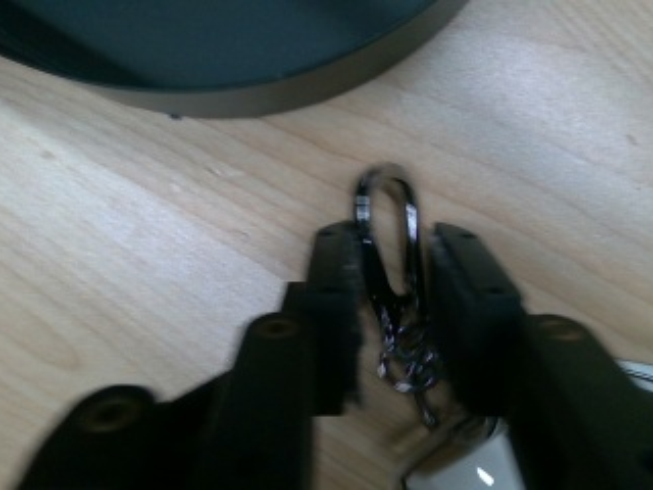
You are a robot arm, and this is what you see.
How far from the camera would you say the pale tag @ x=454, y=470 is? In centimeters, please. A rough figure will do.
9 cm.
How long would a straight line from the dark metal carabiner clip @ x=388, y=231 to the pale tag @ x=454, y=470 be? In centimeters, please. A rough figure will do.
5 cm.
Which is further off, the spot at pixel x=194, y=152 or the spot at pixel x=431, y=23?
The spot at pixel x=194, y=152.
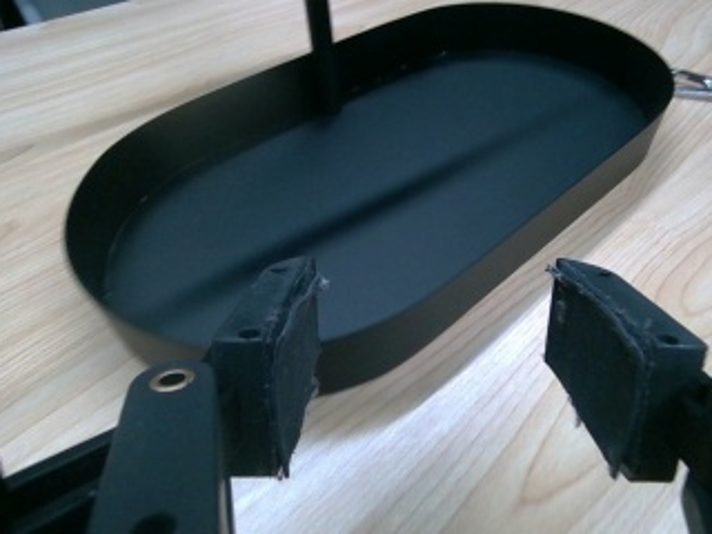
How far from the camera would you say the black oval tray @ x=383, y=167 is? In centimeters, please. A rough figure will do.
23 cm.
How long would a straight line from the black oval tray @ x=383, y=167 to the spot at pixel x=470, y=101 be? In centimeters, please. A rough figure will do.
8 cm.
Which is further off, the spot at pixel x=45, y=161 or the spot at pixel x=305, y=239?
The spot at pixel x=45, y=161.
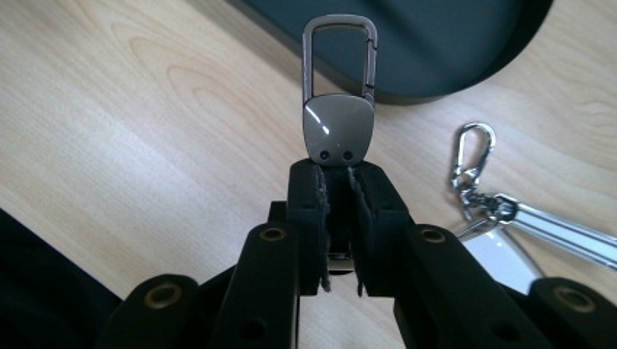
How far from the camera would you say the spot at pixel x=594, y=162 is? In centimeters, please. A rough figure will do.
20 cm.
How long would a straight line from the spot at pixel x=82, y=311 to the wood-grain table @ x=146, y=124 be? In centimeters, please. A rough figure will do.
13 cm.
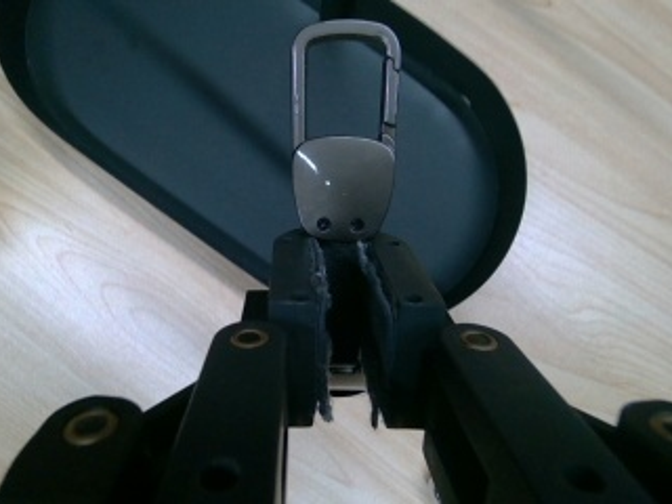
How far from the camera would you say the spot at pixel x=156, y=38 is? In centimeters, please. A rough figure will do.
25 cm.
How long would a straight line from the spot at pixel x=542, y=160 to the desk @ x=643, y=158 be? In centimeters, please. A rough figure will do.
6 cm.
